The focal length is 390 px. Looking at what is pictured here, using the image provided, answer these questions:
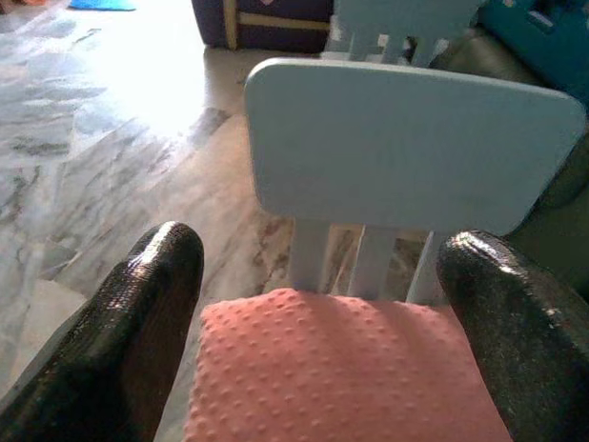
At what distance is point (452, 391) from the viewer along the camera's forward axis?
0.443 metres

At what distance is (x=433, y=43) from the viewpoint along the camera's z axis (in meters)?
1.027

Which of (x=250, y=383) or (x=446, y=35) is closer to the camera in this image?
(x=250, y=383)

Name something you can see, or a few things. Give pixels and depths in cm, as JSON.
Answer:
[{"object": "pillow", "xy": [342, 374], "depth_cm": 44.6}]

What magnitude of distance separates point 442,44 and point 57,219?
4.155 ft

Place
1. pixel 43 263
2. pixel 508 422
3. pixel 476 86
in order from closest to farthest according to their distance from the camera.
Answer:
pixel 508 422 → pixel 476 86 → pixel 43 263

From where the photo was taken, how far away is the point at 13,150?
1271 mm

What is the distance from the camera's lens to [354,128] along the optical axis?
0.429 m

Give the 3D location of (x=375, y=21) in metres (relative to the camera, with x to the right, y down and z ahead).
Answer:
(0.207, -0.507, 0.968)

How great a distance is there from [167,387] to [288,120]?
37.5cm

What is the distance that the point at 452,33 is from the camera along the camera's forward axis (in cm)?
100.6

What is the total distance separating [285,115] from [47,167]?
112.0 cm

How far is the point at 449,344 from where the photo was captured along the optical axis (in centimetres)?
49.0

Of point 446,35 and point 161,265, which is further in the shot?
point 446,35

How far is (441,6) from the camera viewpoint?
37.20 inches

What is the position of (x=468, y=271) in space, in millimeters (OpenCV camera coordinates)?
(41, 12, 90)

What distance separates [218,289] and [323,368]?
0.562 m

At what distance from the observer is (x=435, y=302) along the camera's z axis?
56.8cm
